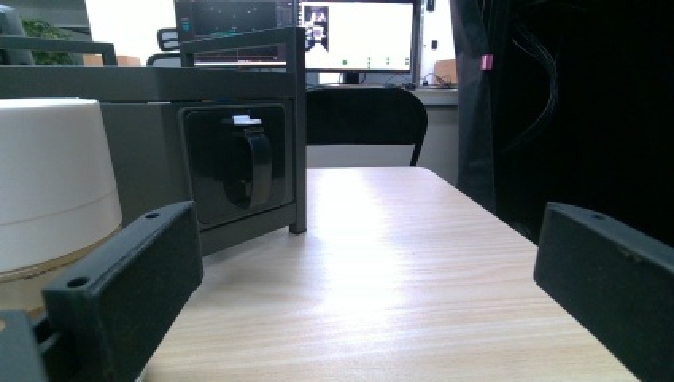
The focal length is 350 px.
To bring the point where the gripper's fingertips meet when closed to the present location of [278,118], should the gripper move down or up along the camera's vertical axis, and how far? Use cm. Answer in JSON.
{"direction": "up", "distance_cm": 5.0}

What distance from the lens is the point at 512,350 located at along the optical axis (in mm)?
143

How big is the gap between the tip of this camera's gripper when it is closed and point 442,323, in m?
0.083

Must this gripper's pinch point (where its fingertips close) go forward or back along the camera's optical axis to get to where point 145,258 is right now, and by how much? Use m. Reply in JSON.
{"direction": "back", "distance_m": 0.041}

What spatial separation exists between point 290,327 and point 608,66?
1.432 metres

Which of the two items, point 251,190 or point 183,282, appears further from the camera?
point 251,190

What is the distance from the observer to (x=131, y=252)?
6.8 cm

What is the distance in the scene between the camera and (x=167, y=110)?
16.1cm

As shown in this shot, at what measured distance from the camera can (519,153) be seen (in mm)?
1291

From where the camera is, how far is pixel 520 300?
0.177 meters

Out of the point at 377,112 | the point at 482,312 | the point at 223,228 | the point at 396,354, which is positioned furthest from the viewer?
the point at 377,112

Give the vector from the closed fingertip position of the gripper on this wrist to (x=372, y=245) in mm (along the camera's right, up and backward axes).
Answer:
(16, -31, -126)

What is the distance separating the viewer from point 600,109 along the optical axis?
1.165 meters

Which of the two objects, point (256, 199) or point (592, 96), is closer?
point (256, 199)

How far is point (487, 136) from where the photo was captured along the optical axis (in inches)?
50.76

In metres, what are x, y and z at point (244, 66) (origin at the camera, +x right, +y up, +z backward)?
(-0.496, 0.674, -1.864)

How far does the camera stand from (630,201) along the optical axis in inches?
45.76

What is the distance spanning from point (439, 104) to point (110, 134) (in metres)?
1.636

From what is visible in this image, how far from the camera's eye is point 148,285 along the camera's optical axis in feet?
0.237

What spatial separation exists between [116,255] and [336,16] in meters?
1.940

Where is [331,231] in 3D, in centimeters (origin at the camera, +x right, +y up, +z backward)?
(-0.3, -3.0, -26.1)

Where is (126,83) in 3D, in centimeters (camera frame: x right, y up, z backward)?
(-9.6, 4.9, -15.8)

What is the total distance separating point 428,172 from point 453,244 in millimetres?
217

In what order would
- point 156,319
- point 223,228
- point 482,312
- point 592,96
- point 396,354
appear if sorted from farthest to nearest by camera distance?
point 592,96 > point 223,228 > point 482,312 > point 396,354 > point 156,319

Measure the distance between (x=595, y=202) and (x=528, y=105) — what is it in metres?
0.425

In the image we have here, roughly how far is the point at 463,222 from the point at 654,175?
1.195 metres

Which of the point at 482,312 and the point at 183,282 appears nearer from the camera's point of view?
the point at 183,282
